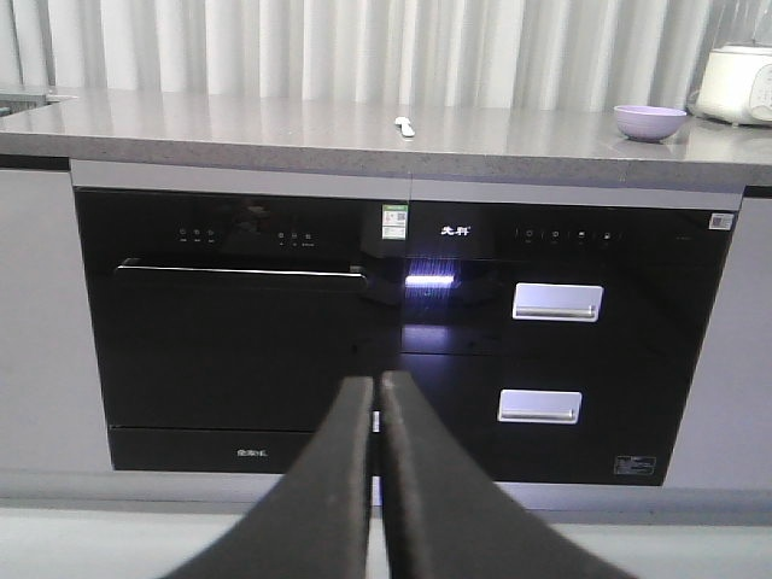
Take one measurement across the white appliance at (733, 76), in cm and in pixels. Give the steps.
Physical size ≈ 17.4 cm
Edges: (733, 45), (733, 123)
Size in pixels = 123 − 45 = 78 px
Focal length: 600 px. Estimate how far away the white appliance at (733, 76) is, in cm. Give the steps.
Depth = focal length × physical size / size in pixels = 600 × 17.4 / 78 = 133.8 cm
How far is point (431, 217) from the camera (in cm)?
103.3
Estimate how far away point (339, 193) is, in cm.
100.9
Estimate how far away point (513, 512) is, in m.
0.070
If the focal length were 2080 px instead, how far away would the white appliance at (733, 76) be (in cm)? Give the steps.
Depth = focal length × physical size / size in pixels = 2080 × 17.4 / 78 = 464.0 cm
